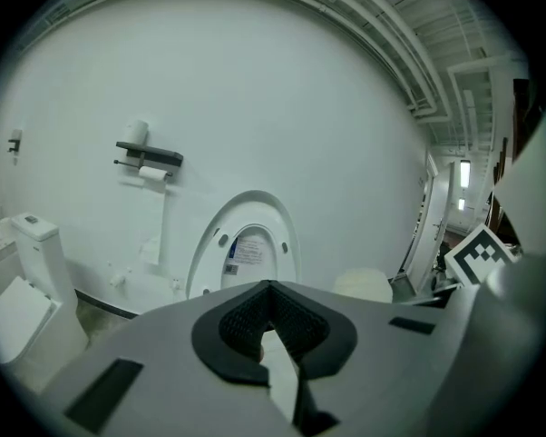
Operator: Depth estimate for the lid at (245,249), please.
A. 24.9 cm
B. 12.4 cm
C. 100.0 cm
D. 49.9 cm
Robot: D. 49.9 cm
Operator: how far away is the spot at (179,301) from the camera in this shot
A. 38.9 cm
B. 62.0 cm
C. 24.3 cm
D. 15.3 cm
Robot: B. 62.0 cm
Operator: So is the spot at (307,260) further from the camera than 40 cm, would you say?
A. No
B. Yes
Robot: B. Yes
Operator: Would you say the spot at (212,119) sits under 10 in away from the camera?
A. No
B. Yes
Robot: A. No
